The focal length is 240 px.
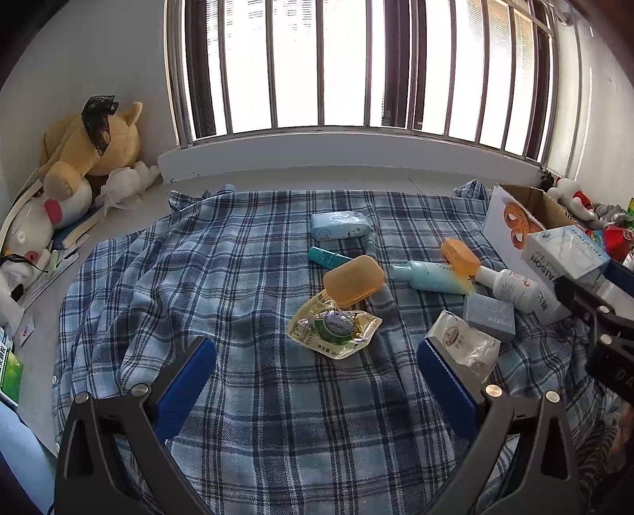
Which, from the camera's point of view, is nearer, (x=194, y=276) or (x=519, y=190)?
(x=194, y=276)

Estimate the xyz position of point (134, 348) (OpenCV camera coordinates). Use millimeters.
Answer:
(-183, 81, 184)

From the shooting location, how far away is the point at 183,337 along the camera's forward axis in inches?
7.69

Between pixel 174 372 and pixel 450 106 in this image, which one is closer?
pixel 174 372

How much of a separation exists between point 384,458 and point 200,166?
0.684 m

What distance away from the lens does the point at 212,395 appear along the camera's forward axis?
16.4cm

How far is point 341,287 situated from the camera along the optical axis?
0.243 metres

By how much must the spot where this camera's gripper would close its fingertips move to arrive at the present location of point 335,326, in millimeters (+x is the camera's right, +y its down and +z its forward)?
(15, 14, 67)

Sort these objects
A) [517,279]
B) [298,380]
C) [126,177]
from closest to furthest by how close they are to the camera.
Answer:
[298,380]
[517,279]
[126,177]

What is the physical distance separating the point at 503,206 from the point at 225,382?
41.2 cm

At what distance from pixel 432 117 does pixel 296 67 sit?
0.382 meters

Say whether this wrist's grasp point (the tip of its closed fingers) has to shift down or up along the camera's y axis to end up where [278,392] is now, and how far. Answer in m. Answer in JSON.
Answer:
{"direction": "down", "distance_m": 0.065}

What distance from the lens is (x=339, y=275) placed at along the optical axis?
0.250 meters

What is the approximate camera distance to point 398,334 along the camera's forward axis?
20.9cm

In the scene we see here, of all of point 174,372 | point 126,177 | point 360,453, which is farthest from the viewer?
point 126,177

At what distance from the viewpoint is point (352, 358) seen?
0.202 m

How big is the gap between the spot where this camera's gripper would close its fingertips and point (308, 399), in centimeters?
8.3

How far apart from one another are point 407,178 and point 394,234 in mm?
261

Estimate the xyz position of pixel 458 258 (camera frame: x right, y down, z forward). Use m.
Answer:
(0.175, -0.011, 0.266)

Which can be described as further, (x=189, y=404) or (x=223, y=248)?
(x=223, y=248)

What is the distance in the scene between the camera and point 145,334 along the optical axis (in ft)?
0.651

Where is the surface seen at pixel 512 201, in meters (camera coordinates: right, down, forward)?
(0.274, -0.092, 0.250)

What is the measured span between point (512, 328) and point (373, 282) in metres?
0.163

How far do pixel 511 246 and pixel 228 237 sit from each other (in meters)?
0.412

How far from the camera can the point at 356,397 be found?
17.3 cm

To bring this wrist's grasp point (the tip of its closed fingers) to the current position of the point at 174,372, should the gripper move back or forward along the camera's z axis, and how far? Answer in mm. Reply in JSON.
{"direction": "back", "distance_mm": 61}

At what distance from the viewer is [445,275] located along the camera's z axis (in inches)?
10.11
